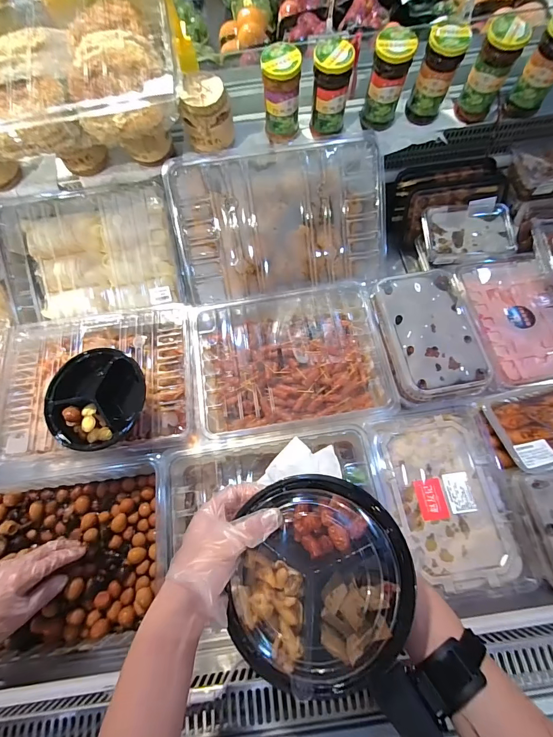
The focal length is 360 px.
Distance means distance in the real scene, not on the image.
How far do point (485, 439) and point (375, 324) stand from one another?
27.2 cm

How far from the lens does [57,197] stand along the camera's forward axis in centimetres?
68.4

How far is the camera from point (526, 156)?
724 mm

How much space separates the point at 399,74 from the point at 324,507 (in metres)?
0.692

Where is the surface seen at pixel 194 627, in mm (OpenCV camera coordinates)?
(-71, 223, 311)

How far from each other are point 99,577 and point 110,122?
0.704 meters

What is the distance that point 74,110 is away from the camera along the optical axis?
528 millimetres

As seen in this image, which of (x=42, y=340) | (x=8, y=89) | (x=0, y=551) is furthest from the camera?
(x=42, y=340)

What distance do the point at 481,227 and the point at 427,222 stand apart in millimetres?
106

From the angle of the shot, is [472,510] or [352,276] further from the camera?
[352,276]

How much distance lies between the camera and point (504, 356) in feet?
2.128

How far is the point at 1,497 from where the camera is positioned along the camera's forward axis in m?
0.628

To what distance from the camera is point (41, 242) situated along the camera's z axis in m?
0.726

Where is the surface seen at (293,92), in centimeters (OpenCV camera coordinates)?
(2.9, -47.0, 61.4)

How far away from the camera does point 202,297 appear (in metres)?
0.720

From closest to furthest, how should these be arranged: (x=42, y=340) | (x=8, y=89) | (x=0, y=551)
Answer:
(x=8, y=89) < (x=0, y=551) < (x=42, y=340)

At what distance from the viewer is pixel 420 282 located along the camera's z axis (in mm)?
700

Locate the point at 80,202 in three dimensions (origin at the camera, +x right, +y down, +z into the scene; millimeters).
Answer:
(-377, -319, 694)

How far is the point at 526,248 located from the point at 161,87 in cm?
71.4

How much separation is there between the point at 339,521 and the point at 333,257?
0.518 metres

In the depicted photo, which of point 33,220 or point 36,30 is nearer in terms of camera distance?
point 36,30

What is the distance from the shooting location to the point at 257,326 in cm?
69.8
